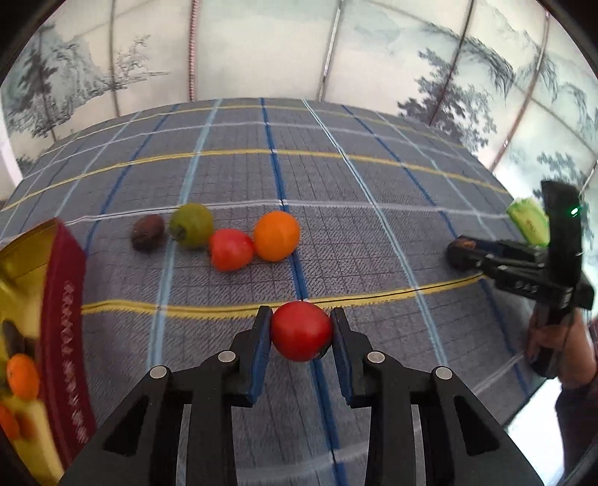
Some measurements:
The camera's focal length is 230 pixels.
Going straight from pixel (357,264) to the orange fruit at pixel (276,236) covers 7 centimeters.
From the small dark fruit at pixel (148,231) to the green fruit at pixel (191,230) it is 4 centimeters.
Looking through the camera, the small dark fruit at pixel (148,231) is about 15 centimeters away.
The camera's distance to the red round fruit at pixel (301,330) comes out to 10 centimeters.
